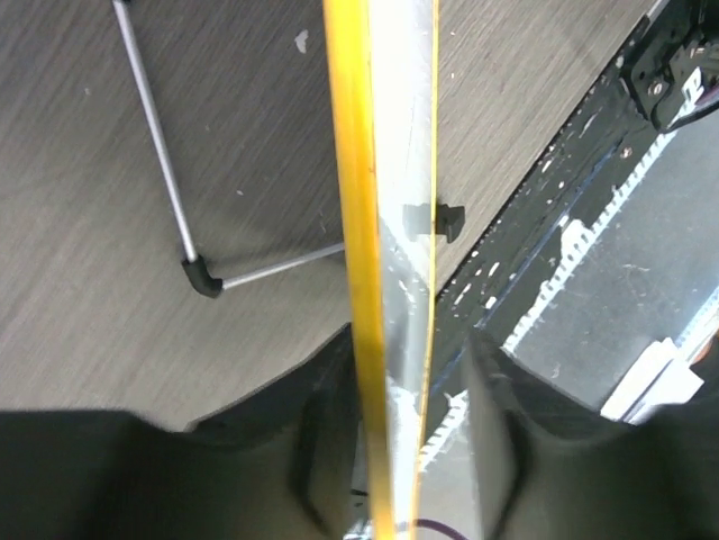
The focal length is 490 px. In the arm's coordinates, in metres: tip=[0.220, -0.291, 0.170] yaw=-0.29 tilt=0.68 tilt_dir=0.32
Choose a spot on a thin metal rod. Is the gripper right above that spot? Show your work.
Thin metal rod: pixel (184, 227)
Spot straight below the gripper: (258, 189)
Error right in the picture ≈ -0.040 m
Error up in the picture ≈ -0.012 m
Picture right, in the arm's axes = (cos(yaw), sin(yaw)) = (cos(-0.29), sin(-0.29)) = (0.958, -0.286)
Picture up, in the arm's axes = (-sin(yaw), cos(yaw)) = (0.286, 0.958)
Move = error right * picture right + error up * picture up = -0.040 * (0.958, -0.286) + (-0.012) * (0.286, 0.958) = (-0.042, 0.000) m
Target = tip + move = (0.220, -0.291) + (-0.042, 0.000) = (0.178, -0.291) m
Distance to move = sqrt((-0.042)^2 + 0.000^2) = 0.042 m
Lined up (within 0.02 m)? 0.042 >= 0.02, so no
